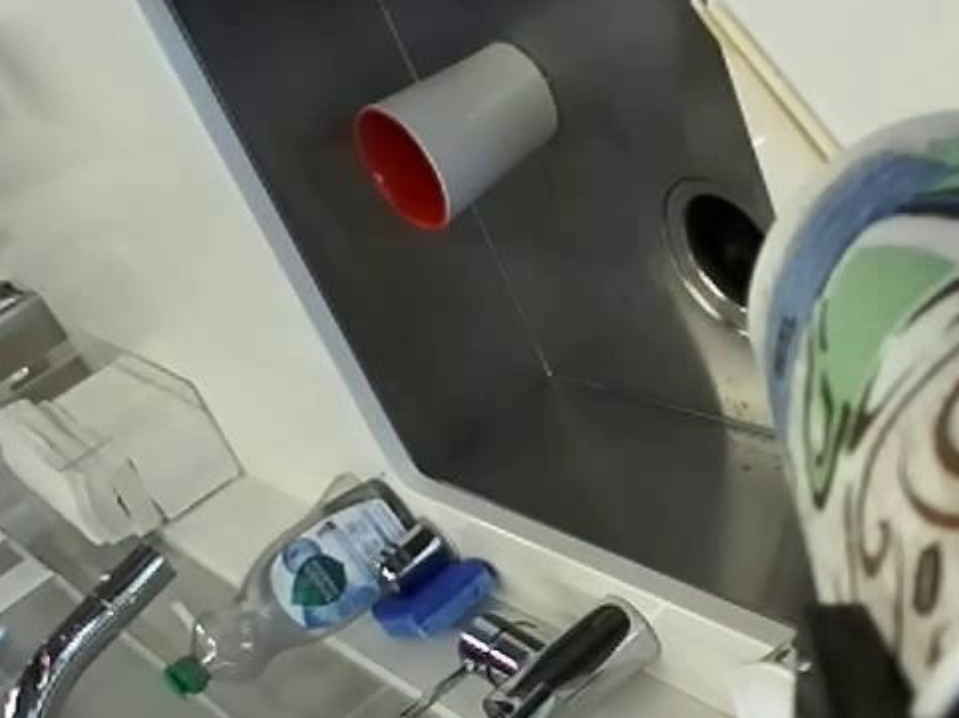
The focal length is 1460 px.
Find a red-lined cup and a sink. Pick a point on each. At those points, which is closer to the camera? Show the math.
Red-lined cup: pixel (470, 126), depth: about 94.8 cm
Sink: pixel (591, 452), depth: about 114.9 cm
Depths: 94.8 < 114.9
Answer: red-lined cup
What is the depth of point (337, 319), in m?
1.10
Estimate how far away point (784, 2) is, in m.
0.51
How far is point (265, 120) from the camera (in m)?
1.03
